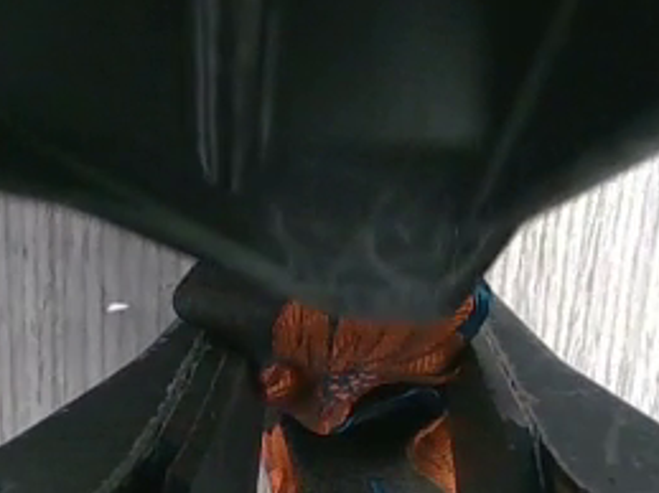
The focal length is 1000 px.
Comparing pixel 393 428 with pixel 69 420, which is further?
pixel 393 428

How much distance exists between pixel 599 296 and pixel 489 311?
0.056m

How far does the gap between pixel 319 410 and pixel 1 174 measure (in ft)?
0.228

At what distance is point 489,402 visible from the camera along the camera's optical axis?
3.80 inches

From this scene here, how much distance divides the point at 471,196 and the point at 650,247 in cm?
10.5

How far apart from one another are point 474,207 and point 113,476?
34 mm

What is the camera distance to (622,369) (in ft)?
0.587

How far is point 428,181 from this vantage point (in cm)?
7.6

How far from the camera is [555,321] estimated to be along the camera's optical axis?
17.4cm

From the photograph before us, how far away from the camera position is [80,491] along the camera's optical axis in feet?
0.241

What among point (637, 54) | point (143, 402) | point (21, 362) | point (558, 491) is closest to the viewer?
point (637, 54)

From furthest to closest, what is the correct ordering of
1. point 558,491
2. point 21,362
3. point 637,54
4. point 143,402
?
point 21,362 > point 143,402 > point 558,491 > point 637,54

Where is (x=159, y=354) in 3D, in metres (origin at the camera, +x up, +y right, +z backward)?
(-0.012, -0.018, -0.111)

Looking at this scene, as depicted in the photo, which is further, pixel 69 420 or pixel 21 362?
pixel 21 362

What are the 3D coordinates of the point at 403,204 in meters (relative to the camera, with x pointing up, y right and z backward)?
(0.003, 0.006, -0.078)

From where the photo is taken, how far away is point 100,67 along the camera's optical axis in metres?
0.063

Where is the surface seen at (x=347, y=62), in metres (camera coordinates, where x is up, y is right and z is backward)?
(0.012, 0.001, -0.062)

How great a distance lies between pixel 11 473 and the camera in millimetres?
78

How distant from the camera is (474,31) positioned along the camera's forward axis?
5.9 cm

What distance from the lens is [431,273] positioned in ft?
0.279

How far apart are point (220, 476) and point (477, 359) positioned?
0.030 m
